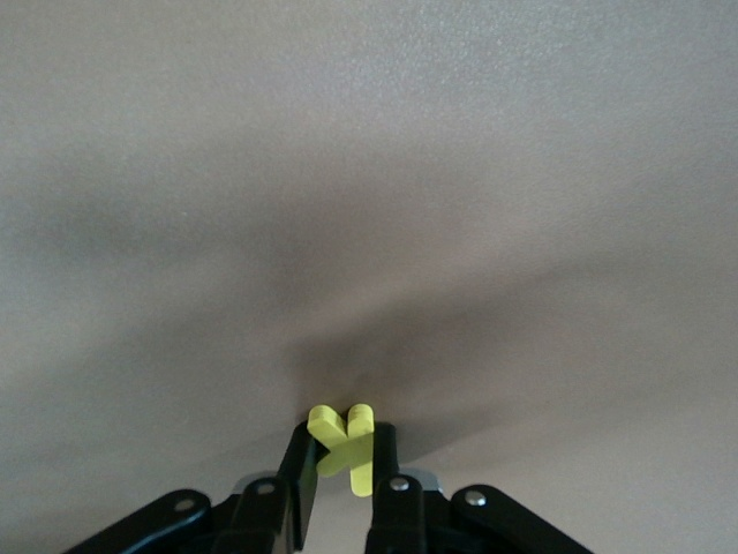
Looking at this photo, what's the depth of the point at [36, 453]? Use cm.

15.3 centimeters.

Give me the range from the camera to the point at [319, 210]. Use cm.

13.1 centimeters.

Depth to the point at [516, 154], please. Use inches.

5.1 inches.

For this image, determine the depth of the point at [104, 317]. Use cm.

13.8 centimeters.

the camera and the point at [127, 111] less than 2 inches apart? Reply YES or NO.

NO.

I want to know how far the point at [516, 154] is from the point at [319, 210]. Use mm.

59 millimeters.

